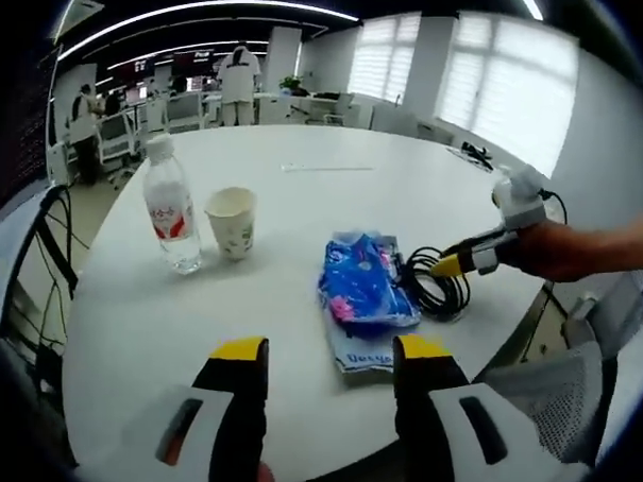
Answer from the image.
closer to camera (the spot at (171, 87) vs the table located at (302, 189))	the table located at (302, 189)
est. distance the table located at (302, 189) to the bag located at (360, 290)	297 mm
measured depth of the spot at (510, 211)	200 mm
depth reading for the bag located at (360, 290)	256 mm
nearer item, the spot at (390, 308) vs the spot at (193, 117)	the spot at (390, 308)
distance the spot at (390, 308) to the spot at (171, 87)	2990 mm
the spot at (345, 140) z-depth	894 mm
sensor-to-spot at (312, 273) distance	302 mm
